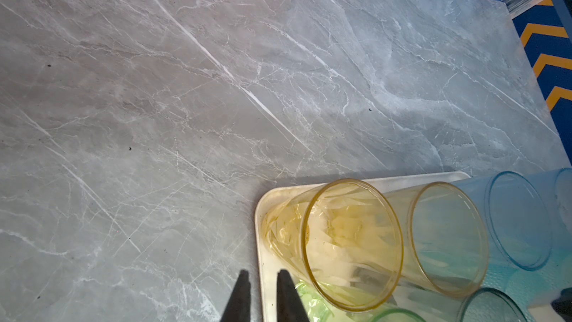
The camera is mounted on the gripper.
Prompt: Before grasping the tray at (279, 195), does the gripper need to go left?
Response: No.

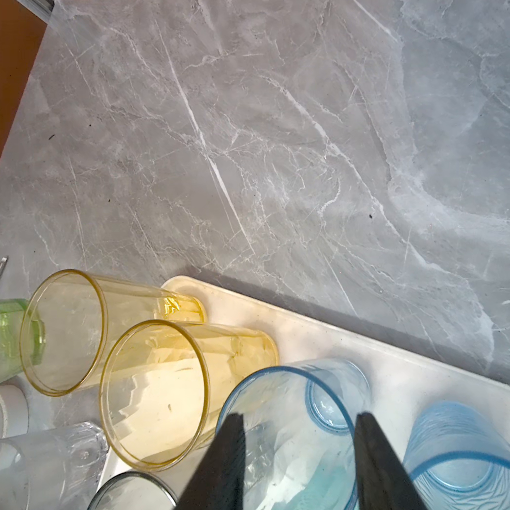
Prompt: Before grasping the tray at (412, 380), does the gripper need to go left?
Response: No.

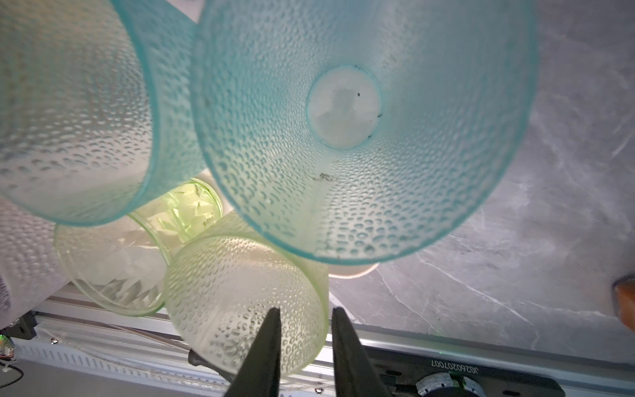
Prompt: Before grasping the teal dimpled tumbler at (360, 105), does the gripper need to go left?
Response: No.

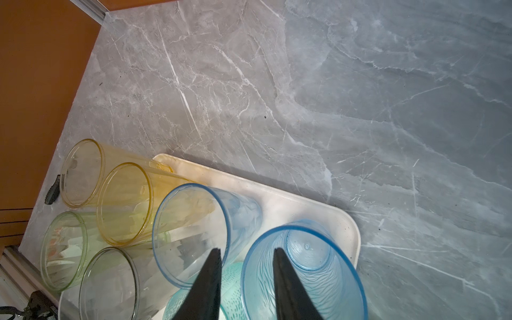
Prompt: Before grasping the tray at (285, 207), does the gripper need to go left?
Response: No.

